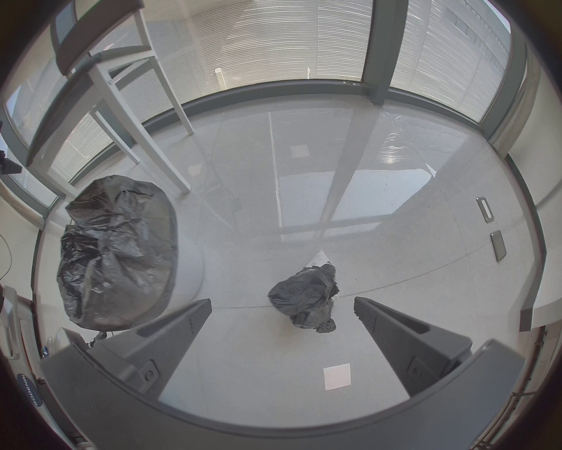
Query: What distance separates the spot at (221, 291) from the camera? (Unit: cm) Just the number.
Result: 31.2
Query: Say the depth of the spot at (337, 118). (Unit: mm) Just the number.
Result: 529
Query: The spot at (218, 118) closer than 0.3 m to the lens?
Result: No
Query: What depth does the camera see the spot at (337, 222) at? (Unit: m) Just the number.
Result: 0.350
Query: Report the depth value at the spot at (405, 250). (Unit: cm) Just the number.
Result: 30.3
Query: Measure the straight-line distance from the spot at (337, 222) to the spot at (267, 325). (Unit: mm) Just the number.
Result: 279
